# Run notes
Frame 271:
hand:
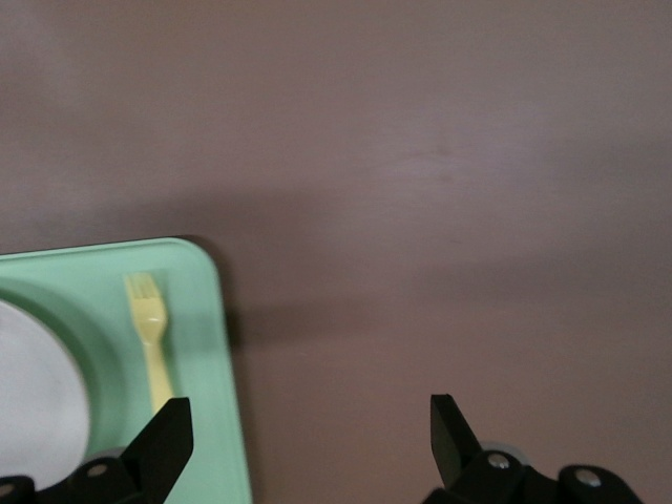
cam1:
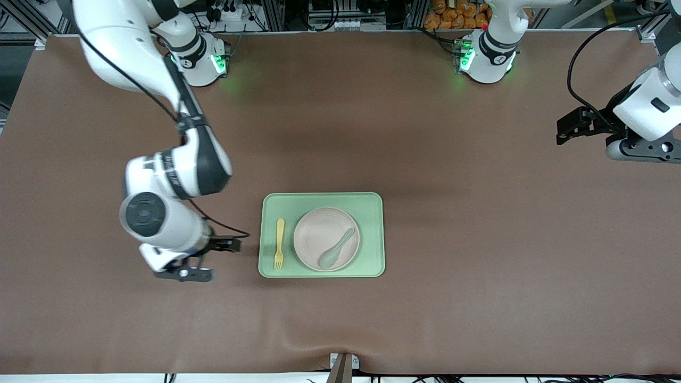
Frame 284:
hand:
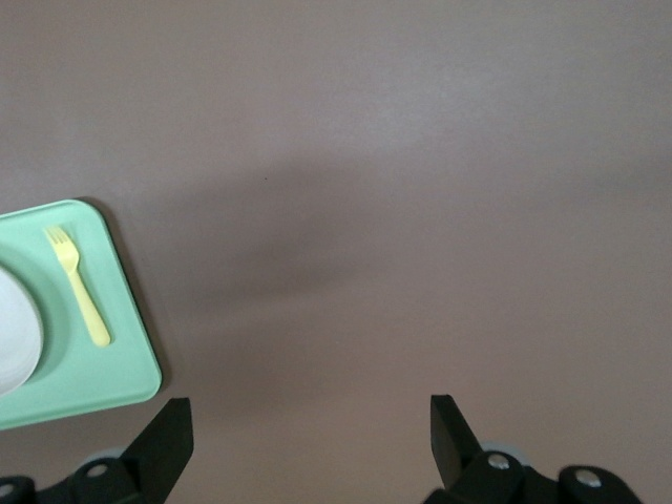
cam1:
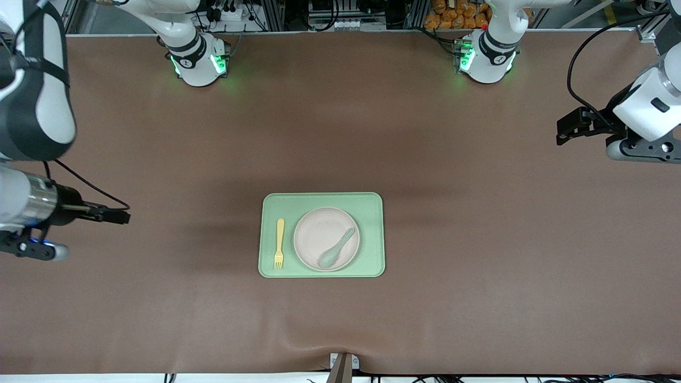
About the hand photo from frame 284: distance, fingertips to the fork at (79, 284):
44 cm
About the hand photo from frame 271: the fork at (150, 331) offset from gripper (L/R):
14 cm to the left
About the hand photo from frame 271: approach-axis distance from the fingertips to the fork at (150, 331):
16 cm
